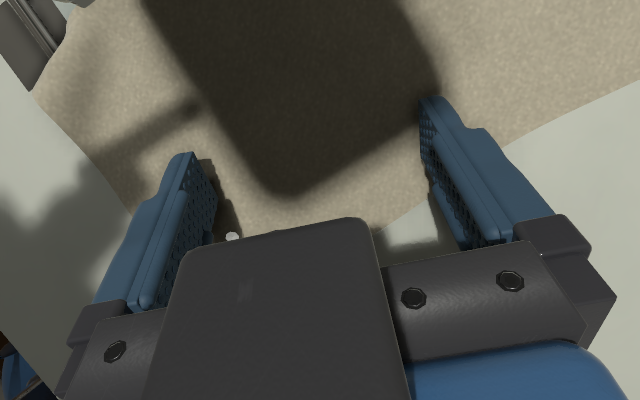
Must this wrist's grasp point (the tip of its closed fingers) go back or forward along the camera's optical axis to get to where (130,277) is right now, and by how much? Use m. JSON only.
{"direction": "back", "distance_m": 0.055}

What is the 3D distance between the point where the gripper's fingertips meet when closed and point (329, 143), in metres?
0.01

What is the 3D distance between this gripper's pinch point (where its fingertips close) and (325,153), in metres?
0.01

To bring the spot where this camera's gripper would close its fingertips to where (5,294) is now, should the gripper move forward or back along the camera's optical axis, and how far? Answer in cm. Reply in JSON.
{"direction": "forward", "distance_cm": 3.0}

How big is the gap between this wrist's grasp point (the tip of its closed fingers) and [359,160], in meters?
0.02

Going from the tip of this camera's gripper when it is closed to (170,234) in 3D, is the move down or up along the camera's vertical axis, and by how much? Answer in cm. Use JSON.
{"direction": "down", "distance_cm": 3.2}

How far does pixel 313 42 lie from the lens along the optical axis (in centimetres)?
15.5

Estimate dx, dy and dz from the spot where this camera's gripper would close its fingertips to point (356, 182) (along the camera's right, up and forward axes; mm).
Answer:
(21, -13, 9)

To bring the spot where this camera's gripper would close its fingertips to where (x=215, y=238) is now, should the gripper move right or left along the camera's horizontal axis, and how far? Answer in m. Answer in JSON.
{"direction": "left", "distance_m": 0.046}

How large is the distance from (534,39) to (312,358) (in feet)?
0.55

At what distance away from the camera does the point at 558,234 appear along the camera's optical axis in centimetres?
8.1

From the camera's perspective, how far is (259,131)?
16.3 centimetres

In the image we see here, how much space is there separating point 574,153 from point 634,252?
0.185 ft

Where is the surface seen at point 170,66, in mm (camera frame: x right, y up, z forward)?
(-67, 59, 160)

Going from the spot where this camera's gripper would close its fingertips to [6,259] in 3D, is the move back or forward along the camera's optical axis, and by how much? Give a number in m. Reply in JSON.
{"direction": "forward", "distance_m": 0.026}

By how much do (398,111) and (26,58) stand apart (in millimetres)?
169

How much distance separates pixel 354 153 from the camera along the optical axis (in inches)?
6.43

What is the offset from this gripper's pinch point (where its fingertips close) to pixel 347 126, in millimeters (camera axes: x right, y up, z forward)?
(17, 12, 4)

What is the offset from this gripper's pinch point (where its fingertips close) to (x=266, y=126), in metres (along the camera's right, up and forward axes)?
(-0.020, 0.013, 0.006)

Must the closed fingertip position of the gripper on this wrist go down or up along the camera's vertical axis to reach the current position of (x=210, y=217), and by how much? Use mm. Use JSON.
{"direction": "down", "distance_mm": 28}
